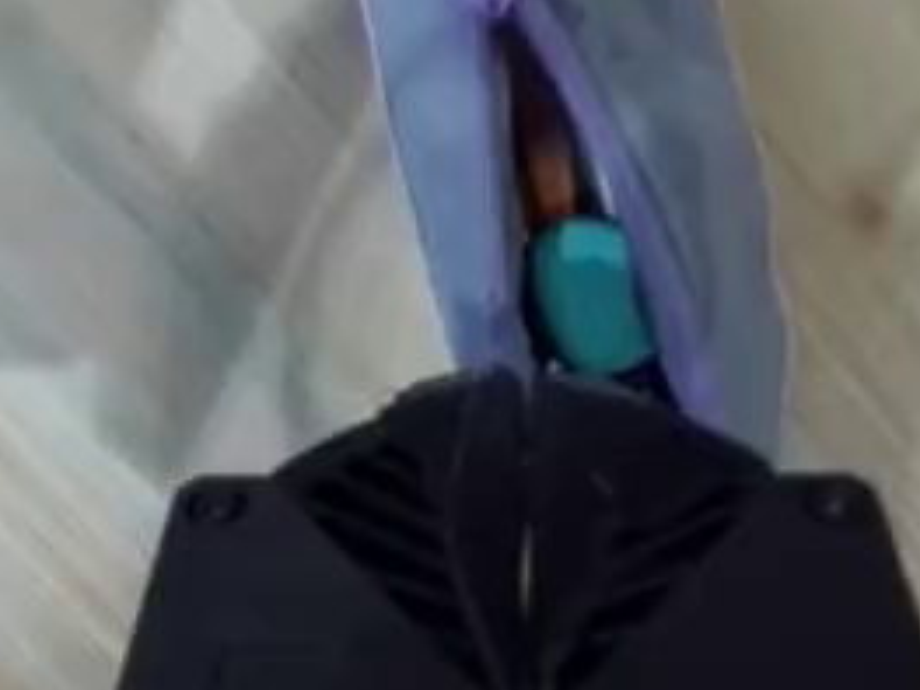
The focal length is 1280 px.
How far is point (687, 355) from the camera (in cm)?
23.9
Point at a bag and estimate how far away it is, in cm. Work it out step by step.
Pixel: (575, 145)
Edge pixels: (390, 118), (721, 41)
Size in the image = √((721 − 390)² + (118 − 41)²) = 340 px
Actual size ≈ 7.6 cm
Distance = focal length × actual size / size in the image = 1280 × 7.6 / 340 = 28.6 cm
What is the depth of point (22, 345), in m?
0.380
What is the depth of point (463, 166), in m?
0.263
